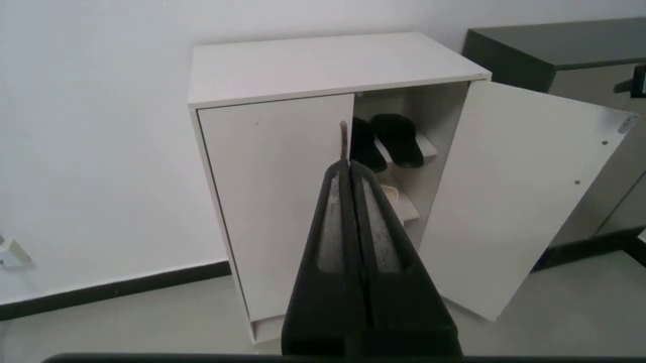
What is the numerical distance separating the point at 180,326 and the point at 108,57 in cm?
79.7

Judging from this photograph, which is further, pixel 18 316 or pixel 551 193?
pixel 18 316

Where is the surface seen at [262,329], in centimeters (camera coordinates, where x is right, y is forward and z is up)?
(-18.2, 102.3, -44.1)

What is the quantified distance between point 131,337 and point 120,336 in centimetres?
3.5

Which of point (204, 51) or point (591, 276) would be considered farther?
point (591, 276)

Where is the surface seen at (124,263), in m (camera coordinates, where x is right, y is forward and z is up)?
(-0.614, 1.030, -0.241)

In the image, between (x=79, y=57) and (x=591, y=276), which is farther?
(x=591, y=276)

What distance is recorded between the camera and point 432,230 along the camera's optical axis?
83.5 centimetres

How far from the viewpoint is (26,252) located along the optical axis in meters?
0.907

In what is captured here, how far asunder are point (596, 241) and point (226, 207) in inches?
57.48

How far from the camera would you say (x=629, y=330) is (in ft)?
3.743

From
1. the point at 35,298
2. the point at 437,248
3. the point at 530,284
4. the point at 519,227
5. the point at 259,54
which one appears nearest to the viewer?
the point at 259,54

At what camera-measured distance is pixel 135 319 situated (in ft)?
3.461

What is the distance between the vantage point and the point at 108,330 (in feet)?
3.373

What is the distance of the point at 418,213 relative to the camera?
36.06 inches

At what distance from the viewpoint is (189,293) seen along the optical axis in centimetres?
111.9

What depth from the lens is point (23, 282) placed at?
3.192 feet

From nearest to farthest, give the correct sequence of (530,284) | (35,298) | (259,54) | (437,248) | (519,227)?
(259,54)
(519,227)
(437,248)
(35,298)
(530,284)

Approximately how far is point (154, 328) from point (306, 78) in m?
0.941

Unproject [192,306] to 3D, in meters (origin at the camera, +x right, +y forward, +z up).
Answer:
(-0.425, 1.089, -0.393)

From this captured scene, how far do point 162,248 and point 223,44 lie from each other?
26.26 inches

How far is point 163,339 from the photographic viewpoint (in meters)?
1.013

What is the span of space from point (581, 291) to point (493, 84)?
3.494 ft
